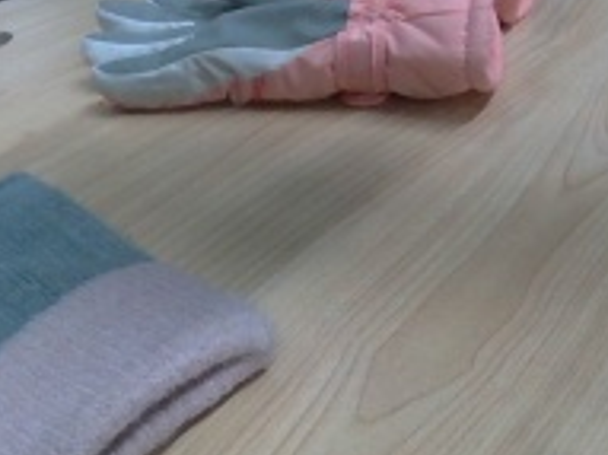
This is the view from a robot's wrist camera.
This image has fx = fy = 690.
**Assess if pixel (x=447, y=221) is at a larger distance from the camera than pixel (x=135, y=342).**
Yes

**Assess if pixel (x=17, y=364) is at a larger distance from the camera than pixel (x=479, y=281).**
No

**Assess if pixel (x=249, y=326) is at a larger distance from the camera than pixel (x=316, y=240).**
No

**Estimate the camera's range to pixel (x=27, y=157). Give it in meters. Answer in a sentence.**
The camera is 0.300 m from pixel (x=27, y=157).

